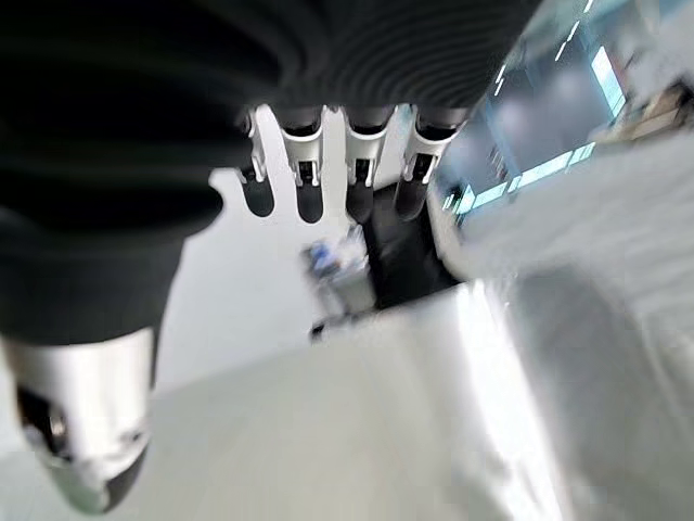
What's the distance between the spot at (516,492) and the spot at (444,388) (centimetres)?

Best guess: 7.7 centimetres.

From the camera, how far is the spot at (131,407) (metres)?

Looks like 0.081 metres.

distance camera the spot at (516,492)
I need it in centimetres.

I'd estimate 19.0 centimetres.

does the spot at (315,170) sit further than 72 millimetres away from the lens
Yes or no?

yes

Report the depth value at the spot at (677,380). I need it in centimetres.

About 19.4 centimetres from the camera.

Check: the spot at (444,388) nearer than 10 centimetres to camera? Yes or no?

no

